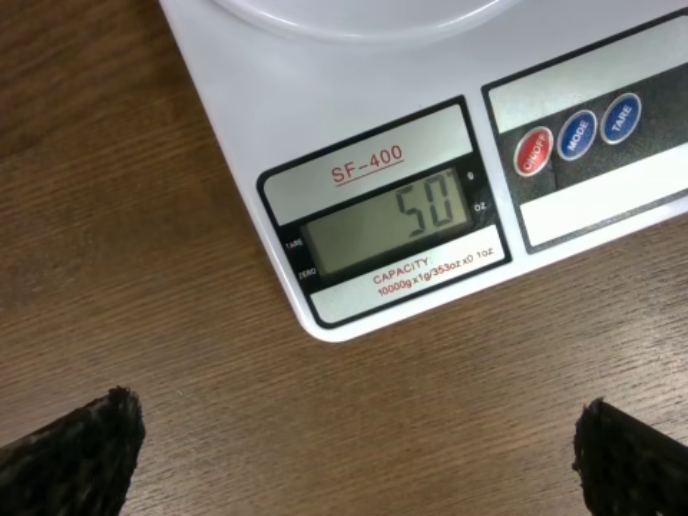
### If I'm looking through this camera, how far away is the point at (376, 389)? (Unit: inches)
7 inches.

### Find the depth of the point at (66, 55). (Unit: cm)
16 centimetres.

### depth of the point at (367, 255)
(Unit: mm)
153 millimetres.

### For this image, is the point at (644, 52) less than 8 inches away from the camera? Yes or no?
Yes.

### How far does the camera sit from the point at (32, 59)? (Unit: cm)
16 centimetres.

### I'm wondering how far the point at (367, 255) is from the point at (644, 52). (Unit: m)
0.11 metres.

